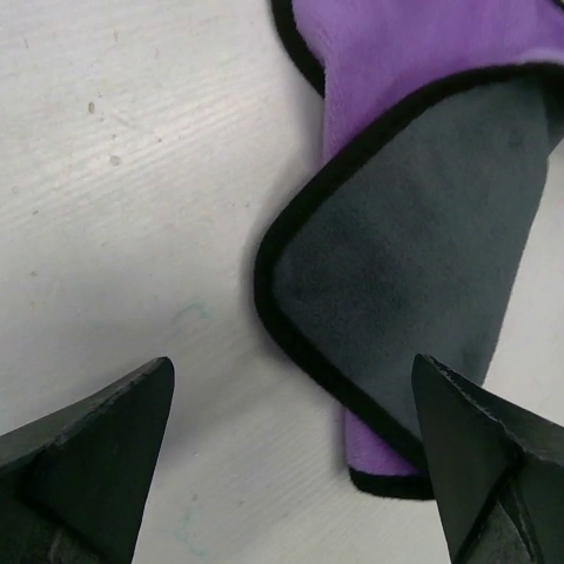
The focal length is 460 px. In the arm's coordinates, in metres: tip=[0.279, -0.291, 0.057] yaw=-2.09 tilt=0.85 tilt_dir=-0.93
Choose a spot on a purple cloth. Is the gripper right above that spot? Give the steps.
Purple cloth: pixel (380, 49)
Going straight down, the gripper lands at: (249, 335)
Gap right in the picture ~ 0.049 m
Gap up in the picture ~ 0.116 m
Picture right, in the arm's axes = (cos(yaw), sin(yaw)) = (cos(-2.09), sin(-2.09)) = (-0.496, -0.868)
Picture up, in the arm's axes = (-sin(yaw), cos(yaw)) = (0.868, -0.496)
Move = gap right * picture right + gap up * picture up = 0.049 * (-0.496, -0.868) + 0.116 * (0.868, -0.496) = (0.076, -0.100) m
Target = tip + move = (0.279, -0.291) + (0.076, -0.100) = (0.355, -0.391) m
Distance to move = sqrt(0.076**2 + (-0.100)**2) = 0.126 m
Lined up (within 0.02 m)? 0.126 >= 0.02, so no
